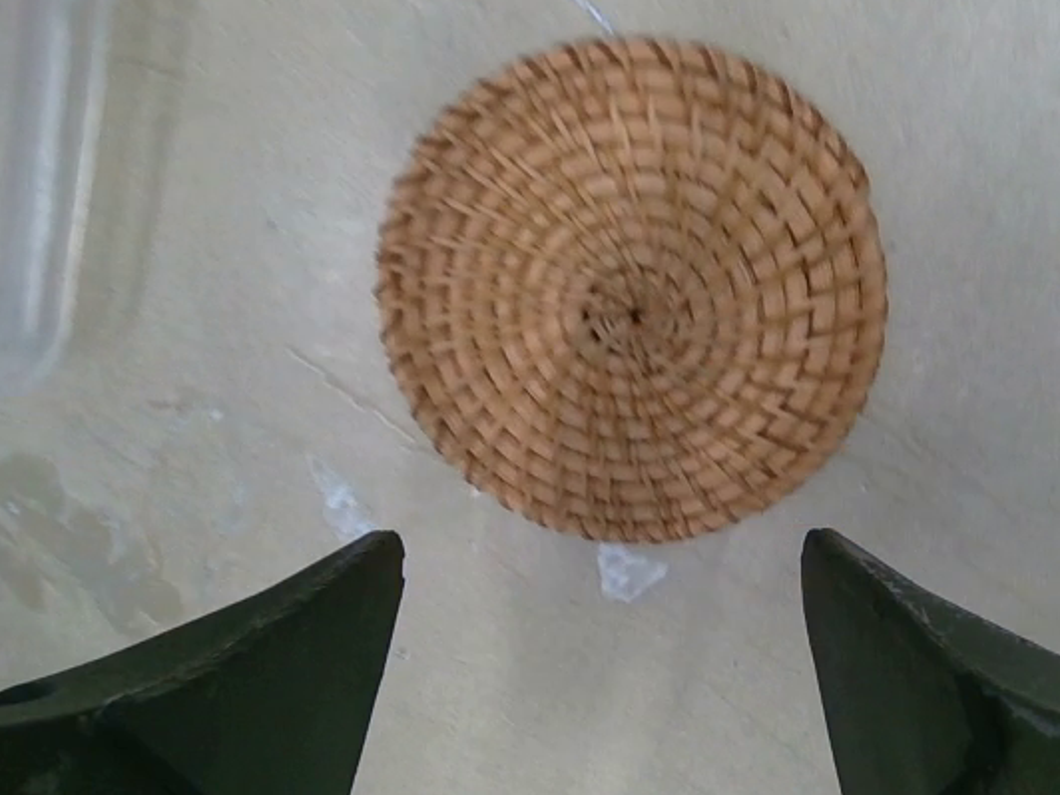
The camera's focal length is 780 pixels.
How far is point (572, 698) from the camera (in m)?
0.207
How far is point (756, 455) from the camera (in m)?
0.175
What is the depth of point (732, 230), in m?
0.156
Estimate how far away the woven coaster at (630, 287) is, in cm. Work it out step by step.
True size ≈ 10.9 cm
Edge pixels: (377, 290), (883, 290)
Size in pixels = 883 - 377 = 506 px
Depth = focal length * true size / size in pixels = 780 * 10.9 / 506 = 16.8 cm
